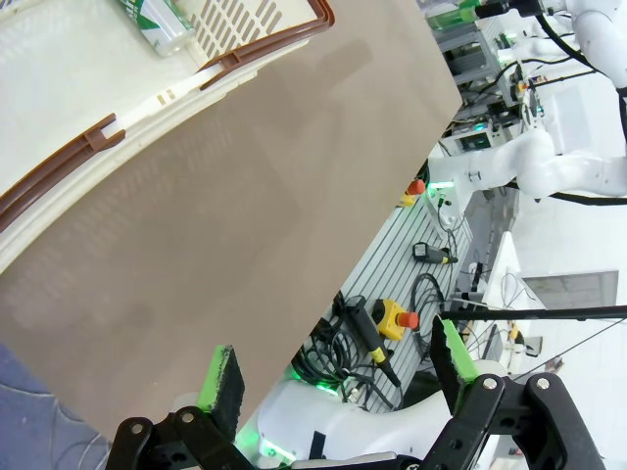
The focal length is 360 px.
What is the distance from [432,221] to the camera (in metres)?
1.058

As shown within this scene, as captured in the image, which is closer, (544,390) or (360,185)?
(544,390)

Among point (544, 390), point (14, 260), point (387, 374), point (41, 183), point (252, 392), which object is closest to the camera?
point (544, 390)

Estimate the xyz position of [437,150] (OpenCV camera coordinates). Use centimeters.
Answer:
(39.7, -29.5, 107.7)

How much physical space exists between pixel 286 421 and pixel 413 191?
1.965ft

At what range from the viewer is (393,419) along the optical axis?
0.459 metres

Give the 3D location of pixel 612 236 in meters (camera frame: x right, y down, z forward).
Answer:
(2.537, -0.044, 2.265)

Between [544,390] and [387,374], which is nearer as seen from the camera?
[544,390]

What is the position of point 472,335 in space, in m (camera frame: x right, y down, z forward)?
(0.505, 0.299, 1.033)

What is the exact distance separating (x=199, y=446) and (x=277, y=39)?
26.1 cm

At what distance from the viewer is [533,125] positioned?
2167mm

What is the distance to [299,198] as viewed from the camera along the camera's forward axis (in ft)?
1.699

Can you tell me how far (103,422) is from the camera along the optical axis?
30.2cm

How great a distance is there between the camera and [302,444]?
50.4 centimetres

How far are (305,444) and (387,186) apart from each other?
19.19 inches

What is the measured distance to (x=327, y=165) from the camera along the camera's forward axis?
56.1 cm

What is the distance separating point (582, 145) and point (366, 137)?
2.487 metres

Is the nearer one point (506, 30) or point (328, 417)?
point (328, 417)

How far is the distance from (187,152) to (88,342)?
24.4 centimetres

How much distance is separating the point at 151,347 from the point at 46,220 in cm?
17.8

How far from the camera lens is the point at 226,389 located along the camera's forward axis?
114 millimetres

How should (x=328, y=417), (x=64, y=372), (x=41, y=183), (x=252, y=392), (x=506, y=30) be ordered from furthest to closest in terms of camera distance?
1. (x=506, y=30)
2. (x=328, y=417)
3. (x=252, y=392)
4. (x=64, y=372)
5. (x=41, y=183)

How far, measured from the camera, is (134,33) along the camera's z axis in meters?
0.342
